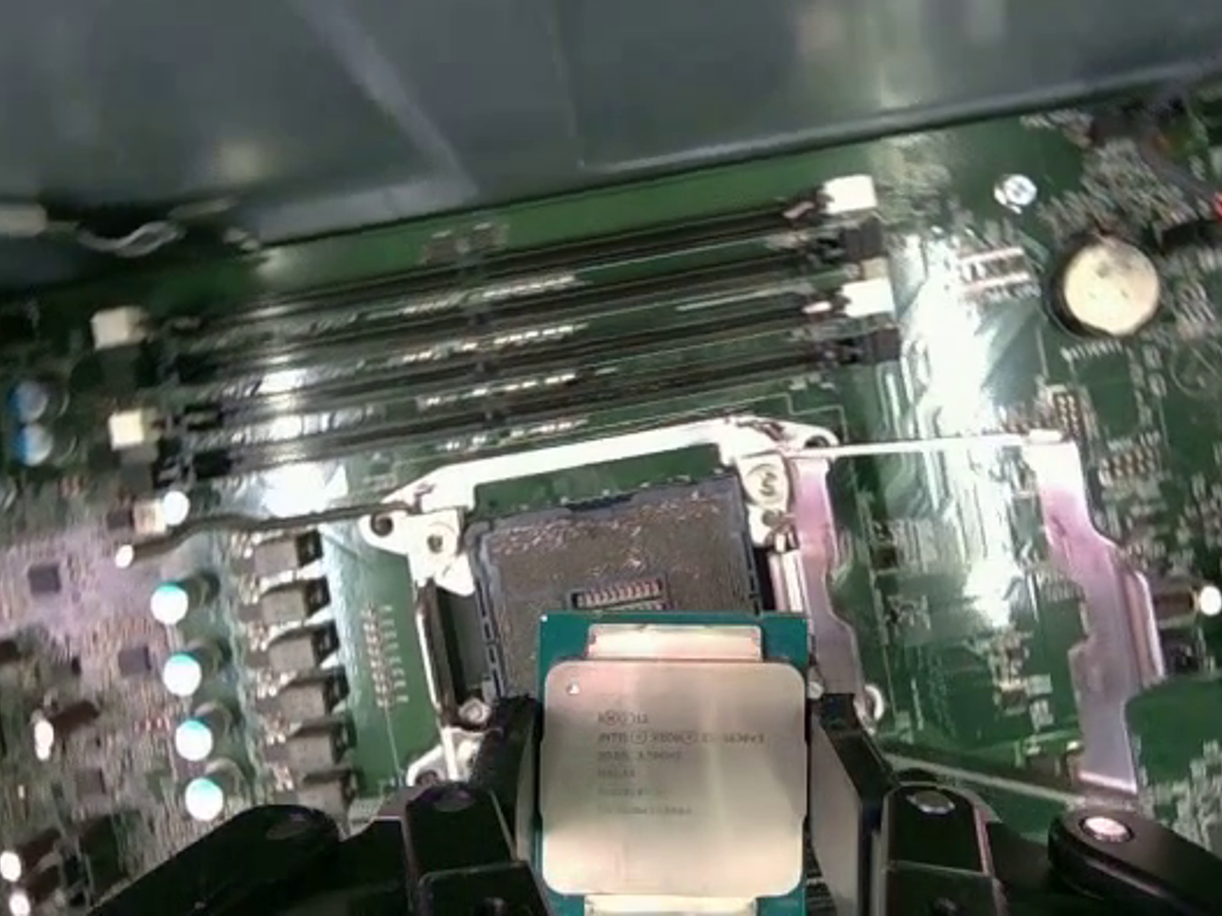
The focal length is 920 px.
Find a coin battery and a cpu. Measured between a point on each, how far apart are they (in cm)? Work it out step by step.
Coin battery: at (1102, 284), depth ≈ 19.1 cm
Cpu: at (673, 773), depth ≈ 15.0 cm
Difference across the image ≈ 12.5 cm
Depth difference = 19.1 − 15.0 = 4.1 cm
Straight-line distance = √(difference across the image² + depth difference²) = √(12.5² + 4.1²) = 13.2 cm
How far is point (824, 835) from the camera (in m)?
0.13
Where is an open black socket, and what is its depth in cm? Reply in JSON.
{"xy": [611, 555], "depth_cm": 19.4}
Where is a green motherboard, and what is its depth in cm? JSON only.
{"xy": [947, 502], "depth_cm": 19.7}
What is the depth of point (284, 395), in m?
0.20
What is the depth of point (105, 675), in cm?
19.7
